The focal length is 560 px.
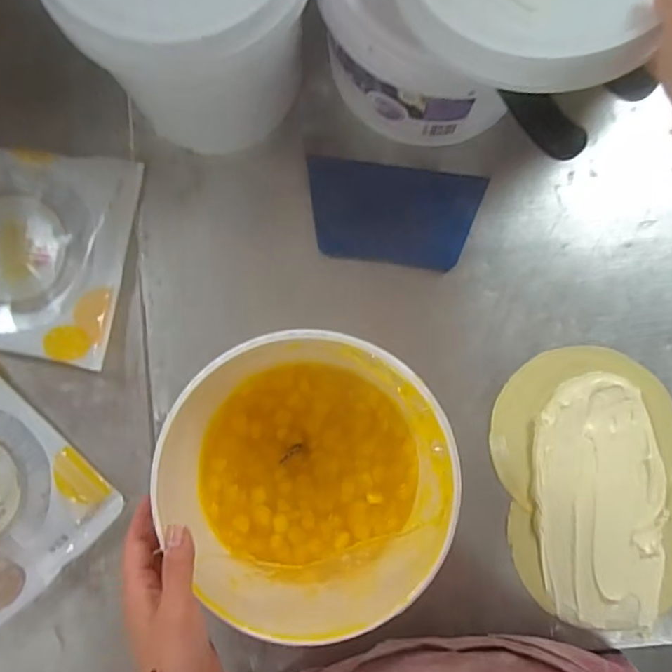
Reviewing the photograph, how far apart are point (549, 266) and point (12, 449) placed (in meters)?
0.550

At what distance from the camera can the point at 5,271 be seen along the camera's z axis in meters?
0.547

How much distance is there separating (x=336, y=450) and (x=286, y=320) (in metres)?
0.165

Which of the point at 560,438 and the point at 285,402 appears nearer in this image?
the point at 285,402

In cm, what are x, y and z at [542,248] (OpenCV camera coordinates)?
(20.6, -8.5, 57.4)

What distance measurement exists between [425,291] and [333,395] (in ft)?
0.543

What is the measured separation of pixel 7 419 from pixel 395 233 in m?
0.415

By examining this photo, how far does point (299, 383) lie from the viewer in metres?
0.465

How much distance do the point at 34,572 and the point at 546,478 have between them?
0.492m

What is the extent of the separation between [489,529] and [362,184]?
1.188 ft

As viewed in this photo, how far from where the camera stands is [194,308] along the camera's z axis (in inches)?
22.05

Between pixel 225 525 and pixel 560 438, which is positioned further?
pixel 560 438

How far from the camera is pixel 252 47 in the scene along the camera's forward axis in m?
0.447

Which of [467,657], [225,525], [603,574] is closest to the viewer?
[467,657]

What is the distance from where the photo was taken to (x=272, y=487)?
45.6 cm

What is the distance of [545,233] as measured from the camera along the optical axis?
0.576 metres

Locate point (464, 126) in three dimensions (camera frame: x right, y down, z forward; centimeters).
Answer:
(12.0, -19.3, 54.5)

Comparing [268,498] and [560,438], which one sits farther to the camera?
[560,438]

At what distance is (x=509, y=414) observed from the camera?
546 millimetres

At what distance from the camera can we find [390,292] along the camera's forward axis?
0.570m

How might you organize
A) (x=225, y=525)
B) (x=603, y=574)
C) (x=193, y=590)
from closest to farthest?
(x=193, y=590) < (x=225, y=525) < (x=603, y=574)

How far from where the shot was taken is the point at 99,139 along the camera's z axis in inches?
22.46

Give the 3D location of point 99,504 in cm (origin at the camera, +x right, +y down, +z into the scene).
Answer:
(-22.6, 16.2, 52.5)
